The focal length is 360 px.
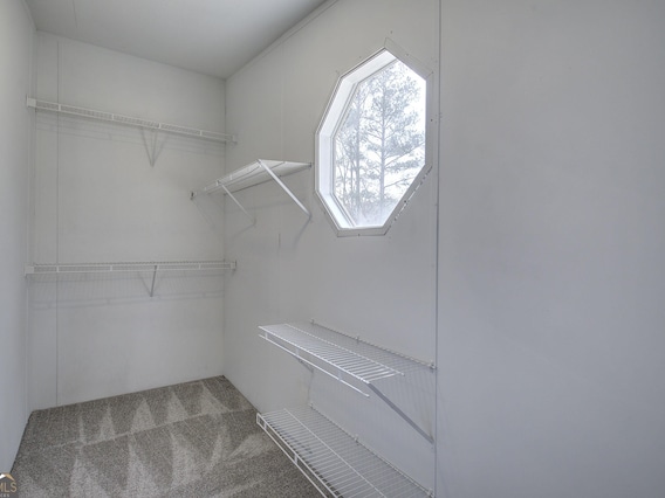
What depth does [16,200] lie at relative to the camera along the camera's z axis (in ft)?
6.72

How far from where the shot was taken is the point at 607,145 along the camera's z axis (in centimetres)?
97

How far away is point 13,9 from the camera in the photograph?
190cm

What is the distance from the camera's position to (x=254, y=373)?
2747 mm

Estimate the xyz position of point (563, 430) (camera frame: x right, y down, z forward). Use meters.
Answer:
(0.66, 0.52, 1.04)

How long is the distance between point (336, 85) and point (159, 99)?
6.13 feet

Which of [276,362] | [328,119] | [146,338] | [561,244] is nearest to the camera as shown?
[561,244]

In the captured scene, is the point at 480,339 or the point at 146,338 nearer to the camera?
the point at 480,339

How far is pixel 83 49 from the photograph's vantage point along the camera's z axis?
2.63 m

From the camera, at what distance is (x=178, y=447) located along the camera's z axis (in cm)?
216

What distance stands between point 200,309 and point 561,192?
2.91 m

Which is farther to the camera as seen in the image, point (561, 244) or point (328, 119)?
point (328, 119)

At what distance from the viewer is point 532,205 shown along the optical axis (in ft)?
3.66

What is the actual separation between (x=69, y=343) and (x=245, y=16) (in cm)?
264

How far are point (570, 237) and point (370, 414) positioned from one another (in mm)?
1167

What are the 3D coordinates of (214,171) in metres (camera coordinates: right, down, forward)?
(-1.09, -0.72, 3.25)

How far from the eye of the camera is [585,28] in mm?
1006

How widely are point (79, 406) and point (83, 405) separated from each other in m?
0.03

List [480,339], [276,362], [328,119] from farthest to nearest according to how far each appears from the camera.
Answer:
[276,362], [328,119], [480,339]

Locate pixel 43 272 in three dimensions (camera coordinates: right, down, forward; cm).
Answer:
(-200, 17, 238)

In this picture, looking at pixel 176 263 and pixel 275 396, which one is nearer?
pixel 275 396

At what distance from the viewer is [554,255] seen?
41.8 inches

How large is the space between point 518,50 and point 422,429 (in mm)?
1394
